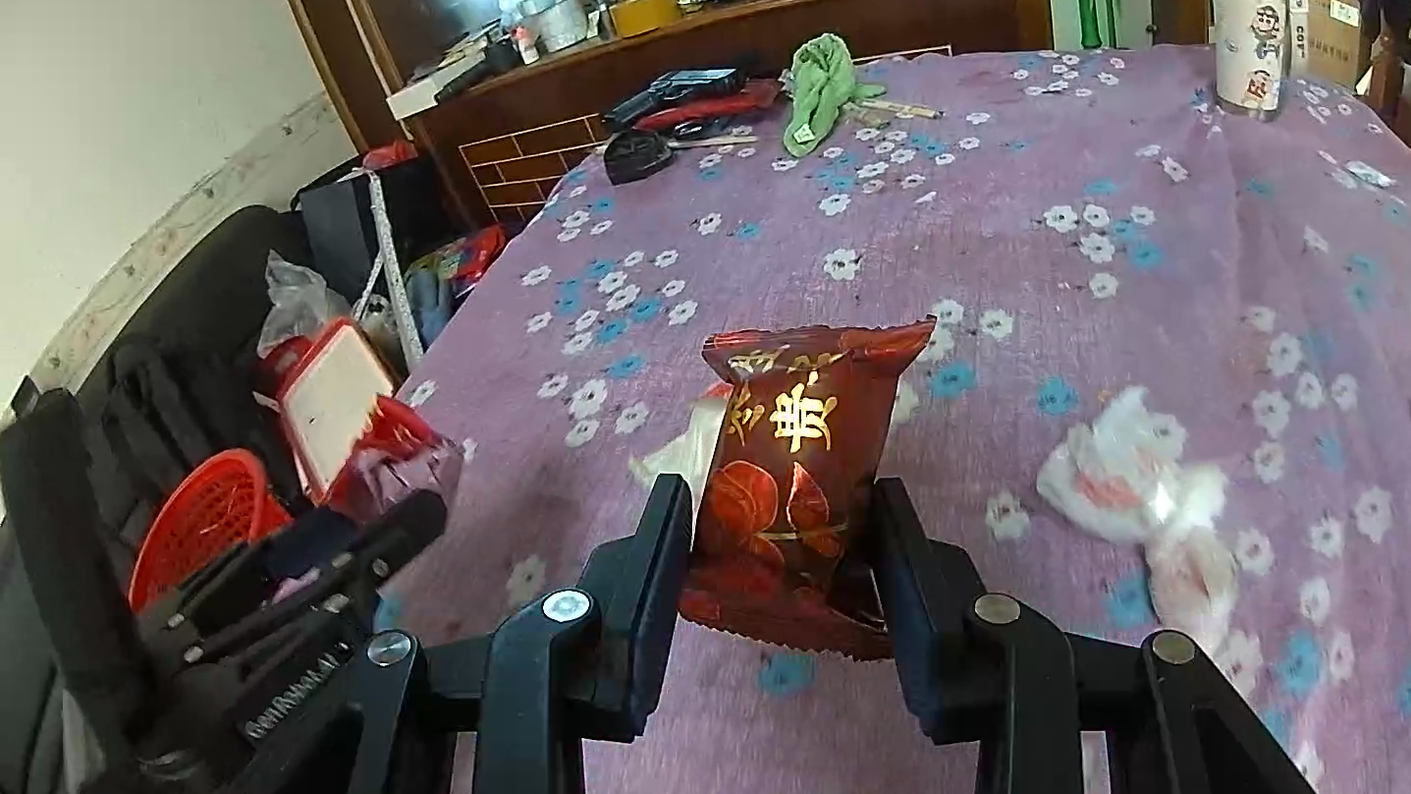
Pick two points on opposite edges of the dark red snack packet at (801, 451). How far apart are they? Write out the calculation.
Real size ≈ 6.6 cm
Edge pixels: (775, 645), (819, 325)
Size in pixels = √((819 - 775)² + (645 - 325)²) = 323 px
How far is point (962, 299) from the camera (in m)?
0.323
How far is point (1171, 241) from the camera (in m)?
0.312
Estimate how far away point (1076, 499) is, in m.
0.186
